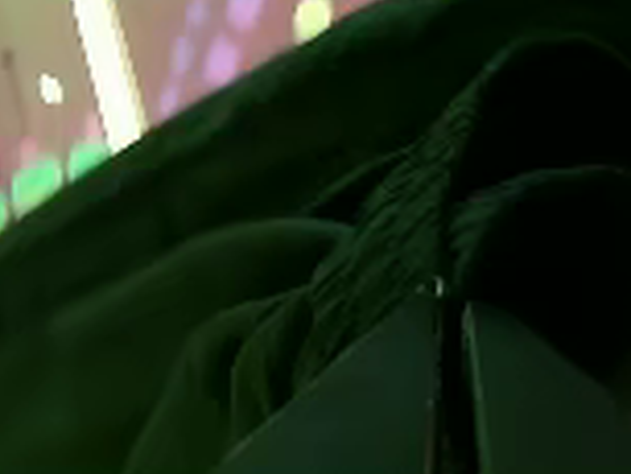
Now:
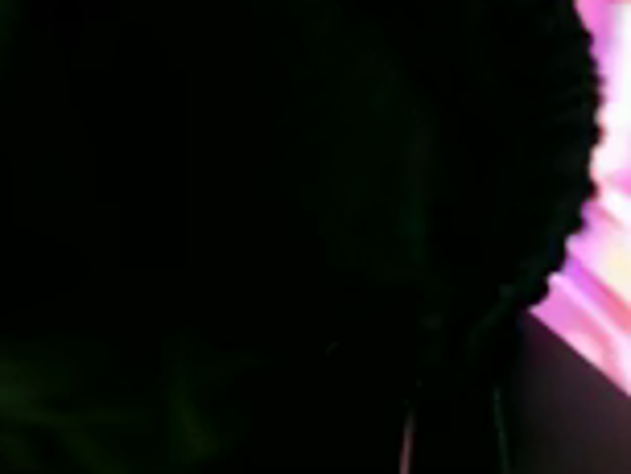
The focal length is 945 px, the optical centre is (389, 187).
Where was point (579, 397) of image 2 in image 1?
on the gripper
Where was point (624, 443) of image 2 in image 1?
on the gripper
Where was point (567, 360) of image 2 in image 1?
on the gripper
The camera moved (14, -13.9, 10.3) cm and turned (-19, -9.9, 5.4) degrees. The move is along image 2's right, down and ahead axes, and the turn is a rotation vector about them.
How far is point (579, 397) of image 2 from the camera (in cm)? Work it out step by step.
Same point in image 1: it moves with the camera, so can't triangulate
Depth ~ 12.4 cm
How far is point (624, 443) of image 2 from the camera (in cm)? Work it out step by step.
Same point in image 1: it moves with the camera, so can't triangulate
Depth ~ 11.1 cm
